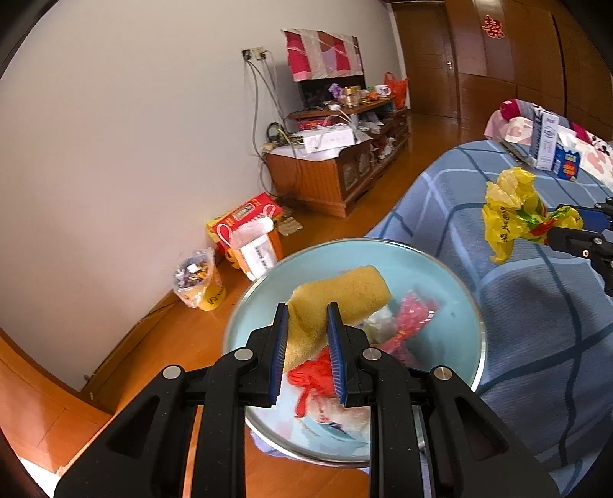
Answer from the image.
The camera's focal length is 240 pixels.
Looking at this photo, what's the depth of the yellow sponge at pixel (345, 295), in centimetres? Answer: approximately 12.9 centimetres
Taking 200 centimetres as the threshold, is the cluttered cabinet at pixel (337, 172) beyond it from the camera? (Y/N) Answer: N
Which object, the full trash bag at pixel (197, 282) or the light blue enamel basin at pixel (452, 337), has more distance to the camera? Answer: the full trash bag
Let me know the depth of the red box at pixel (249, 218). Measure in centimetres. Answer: approximately 107.5 centimetres
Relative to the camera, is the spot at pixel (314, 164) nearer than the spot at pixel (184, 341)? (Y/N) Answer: N
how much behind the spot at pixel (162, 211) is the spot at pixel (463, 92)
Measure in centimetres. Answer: approximately 122.4 centimetres
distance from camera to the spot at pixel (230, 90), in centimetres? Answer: approximately 101.2 centimetres
